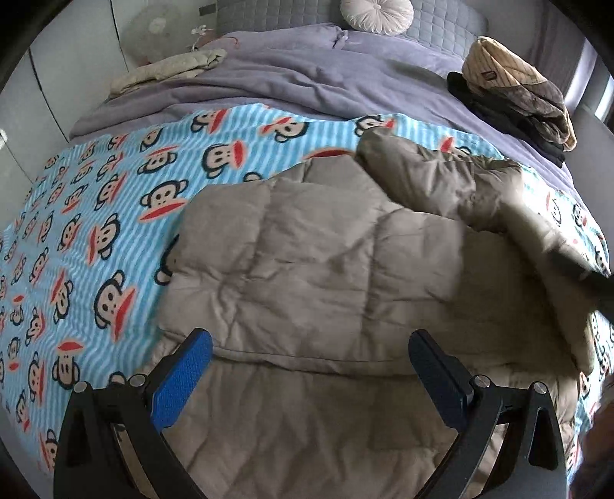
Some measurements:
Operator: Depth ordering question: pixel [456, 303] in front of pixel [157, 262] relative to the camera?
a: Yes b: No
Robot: a
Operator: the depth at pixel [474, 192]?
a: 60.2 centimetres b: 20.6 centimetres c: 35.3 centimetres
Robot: b
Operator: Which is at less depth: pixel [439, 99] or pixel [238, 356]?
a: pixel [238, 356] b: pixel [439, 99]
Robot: a
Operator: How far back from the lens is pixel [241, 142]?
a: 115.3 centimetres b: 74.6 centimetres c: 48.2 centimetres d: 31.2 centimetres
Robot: d
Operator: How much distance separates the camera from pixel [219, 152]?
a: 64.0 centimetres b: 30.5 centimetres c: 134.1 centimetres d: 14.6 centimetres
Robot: b
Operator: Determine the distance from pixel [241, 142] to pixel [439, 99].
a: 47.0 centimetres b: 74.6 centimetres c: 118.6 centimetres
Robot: a
